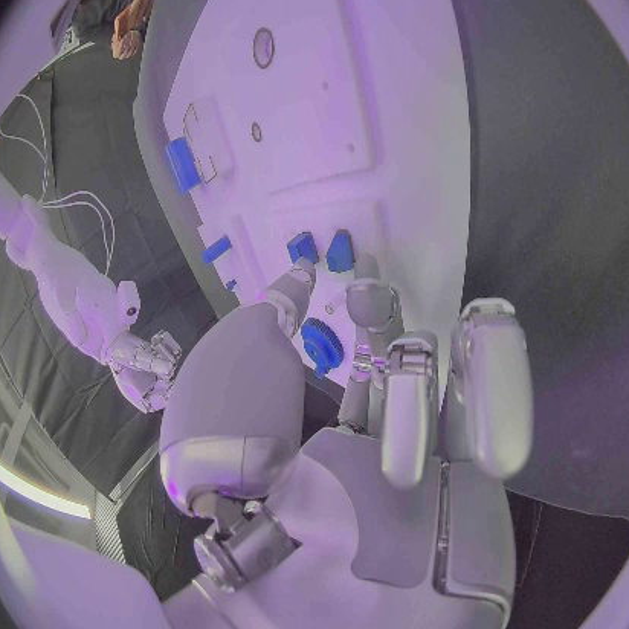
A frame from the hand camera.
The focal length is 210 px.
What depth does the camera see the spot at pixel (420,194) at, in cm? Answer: The depth is 8.8 cm.
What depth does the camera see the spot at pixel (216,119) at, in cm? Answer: The depth is 15.2 cm.
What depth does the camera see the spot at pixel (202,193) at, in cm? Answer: The depth is 27.1 cm.
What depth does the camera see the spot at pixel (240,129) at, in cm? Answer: The depth is 14.5 cm.
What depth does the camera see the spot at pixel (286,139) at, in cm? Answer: The depth is 12.1 cm.
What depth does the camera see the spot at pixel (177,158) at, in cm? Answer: The depth is 21.8 cm.
